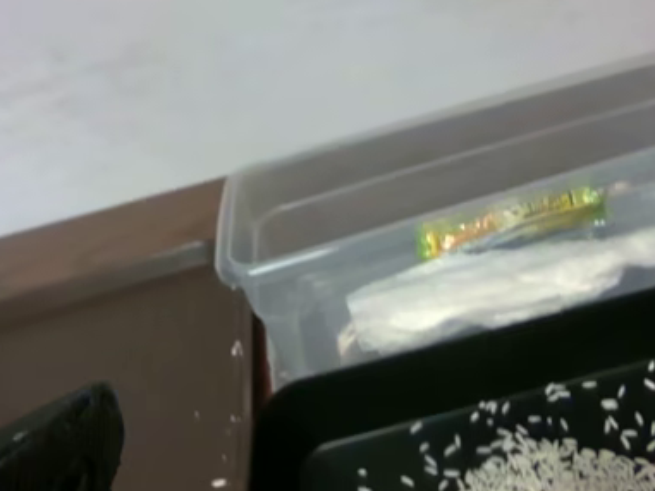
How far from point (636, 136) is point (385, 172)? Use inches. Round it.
Approx. 7in

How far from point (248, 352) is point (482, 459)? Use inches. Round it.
Approx. 6in

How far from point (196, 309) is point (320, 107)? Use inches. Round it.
Approx. 11in

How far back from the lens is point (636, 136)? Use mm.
Approx. 375mm

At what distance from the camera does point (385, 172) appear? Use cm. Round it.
Approx. 37cm

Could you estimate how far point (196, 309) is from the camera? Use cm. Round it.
Approx. 42cm

